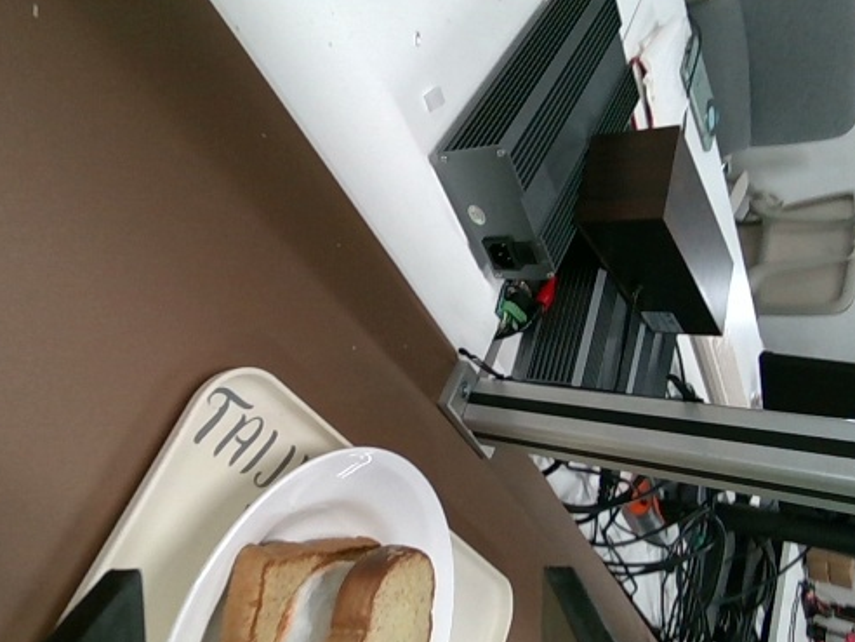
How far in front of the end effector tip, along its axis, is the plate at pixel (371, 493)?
218 millimeters

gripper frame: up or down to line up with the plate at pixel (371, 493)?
down

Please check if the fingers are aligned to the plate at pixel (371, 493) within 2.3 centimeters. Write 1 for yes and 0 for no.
0

